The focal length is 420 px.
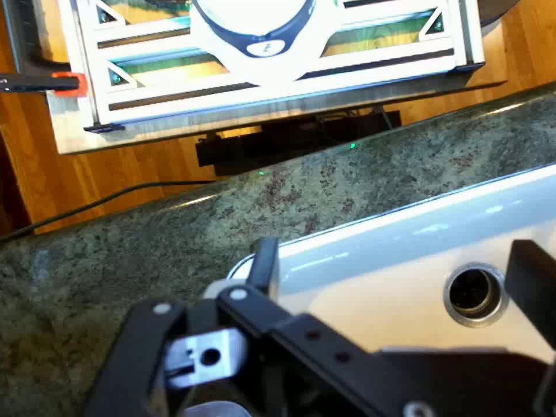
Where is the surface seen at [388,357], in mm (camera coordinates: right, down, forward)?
(25, 33, 93)

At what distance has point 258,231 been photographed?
1.670 feet

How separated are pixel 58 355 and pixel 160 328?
0.509 m

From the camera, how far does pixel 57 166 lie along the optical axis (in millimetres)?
1524

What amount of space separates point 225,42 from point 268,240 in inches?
17.16

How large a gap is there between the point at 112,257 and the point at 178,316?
447 millimetres

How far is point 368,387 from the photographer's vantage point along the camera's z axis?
7.3 centimetres

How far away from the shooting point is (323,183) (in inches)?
19.72

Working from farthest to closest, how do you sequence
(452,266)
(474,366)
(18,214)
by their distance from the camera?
(18,214) > (452,266) > (474,366)

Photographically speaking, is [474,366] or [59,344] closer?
[474,366]

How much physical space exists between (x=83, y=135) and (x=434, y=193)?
47.0 centimetres

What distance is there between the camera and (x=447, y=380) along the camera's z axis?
0.276 feet

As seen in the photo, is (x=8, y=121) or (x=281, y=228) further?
(x=8, y=121)

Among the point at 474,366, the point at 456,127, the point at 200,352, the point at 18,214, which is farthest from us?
the point at 18,214

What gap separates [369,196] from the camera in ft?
1.635

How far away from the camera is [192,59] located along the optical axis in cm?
56.6

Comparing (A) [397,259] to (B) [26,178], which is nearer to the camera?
(A) [397,259]

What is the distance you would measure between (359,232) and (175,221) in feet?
0.726

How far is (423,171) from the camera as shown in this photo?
0.492 meters

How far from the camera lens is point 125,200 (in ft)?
4.892

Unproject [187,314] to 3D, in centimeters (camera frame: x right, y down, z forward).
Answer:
(-2.3, 2.7, 11.1)

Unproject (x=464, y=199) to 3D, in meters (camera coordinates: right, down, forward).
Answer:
(0.228, -0.011, 0.502)

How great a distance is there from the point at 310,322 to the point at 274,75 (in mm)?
485
